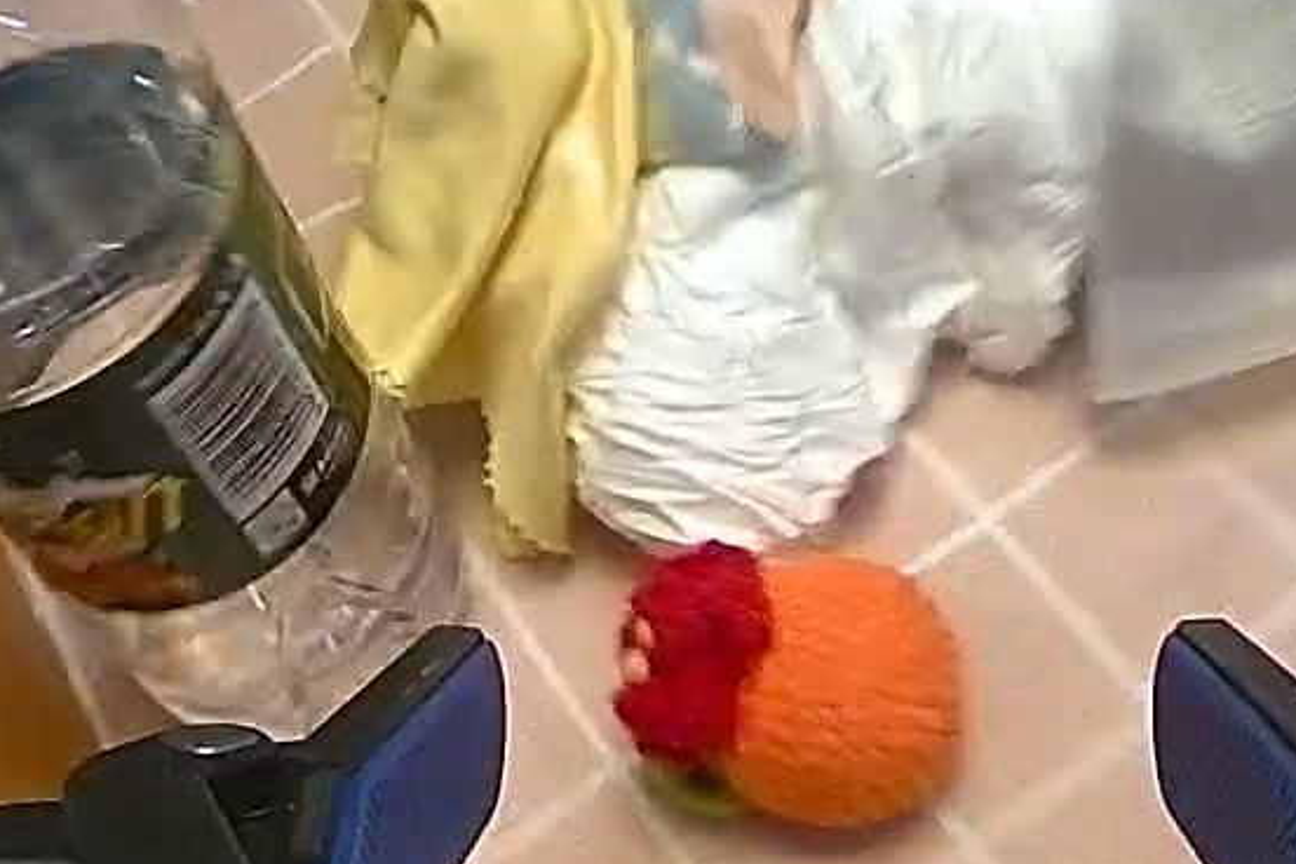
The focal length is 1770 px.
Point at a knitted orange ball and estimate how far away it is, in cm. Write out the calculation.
Pixel: (799, 684)
Endpoints: (623, 674), (960, 702)
Apparent span = √((960 - 623)² + (702 - 674)²) = 338 px
True span ≈ 5.0 cm
Distance from the camera = focal length · true span / apparent span = 1770 · 5.0 / 338 = 26.2 cm
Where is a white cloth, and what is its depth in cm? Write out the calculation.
Pixel: (733, 397)
Endpoints: (603, 322), (900, 425)
Apparent span = √((900 - 603)² + (425 - 322)²) = 314 px
True span ≈ 5.3 cm
Distance from the camera = focal length · true span / apparent span = 1770 · 5.3 / 314 = 29.9 cm
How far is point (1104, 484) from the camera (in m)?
0.306
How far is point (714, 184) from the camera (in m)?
0.294
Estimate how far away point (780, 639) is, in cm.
25.4
